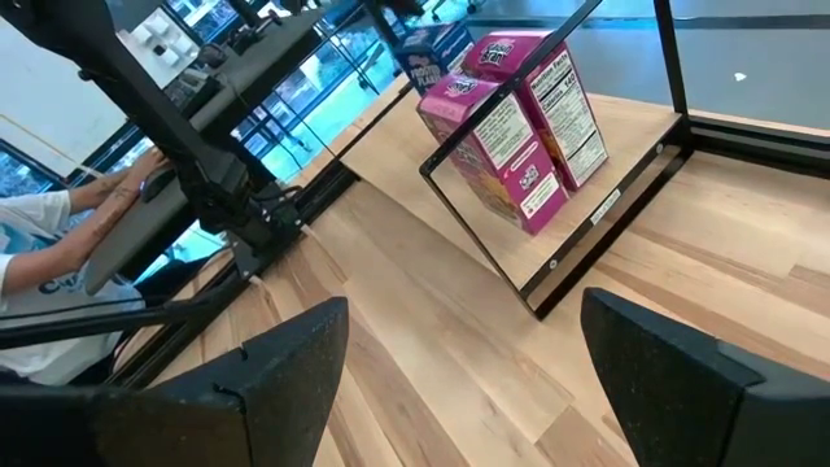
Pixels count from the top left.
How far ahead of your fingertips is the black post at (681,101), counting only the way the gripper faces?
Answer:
about 9.8 in
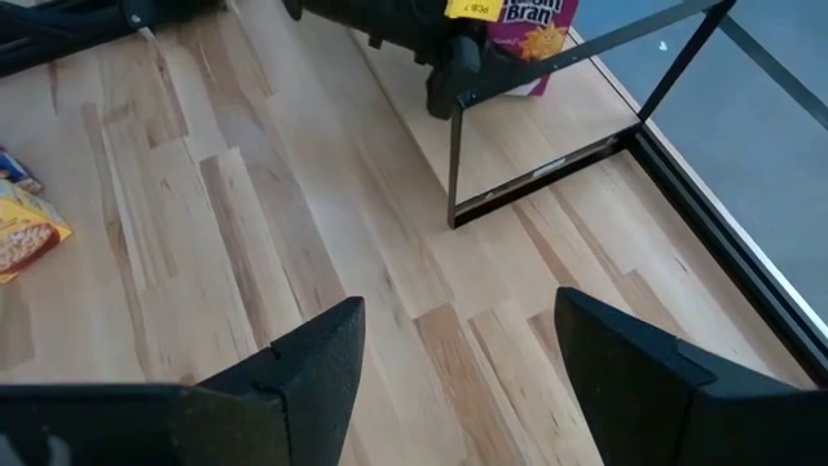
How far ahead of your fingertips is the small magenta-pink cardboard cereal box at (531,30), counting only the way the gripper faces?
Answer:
about 11.0 in
